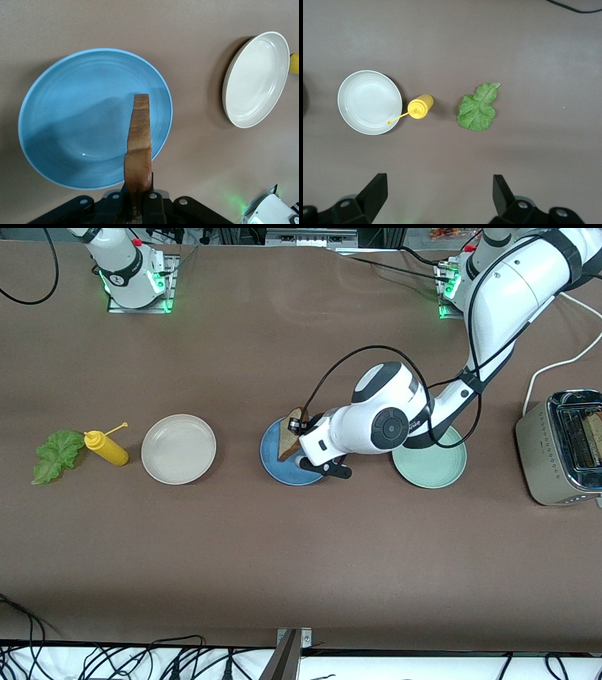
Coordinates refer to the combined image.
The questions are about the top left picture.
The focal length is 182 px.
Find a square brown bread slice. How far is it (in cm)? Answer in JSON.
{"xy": [138, 144], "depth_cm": 13.4}
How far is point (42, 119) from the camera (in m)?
0.212
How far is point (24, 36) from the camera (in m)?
0.189
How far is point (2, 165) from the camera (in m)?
0.220
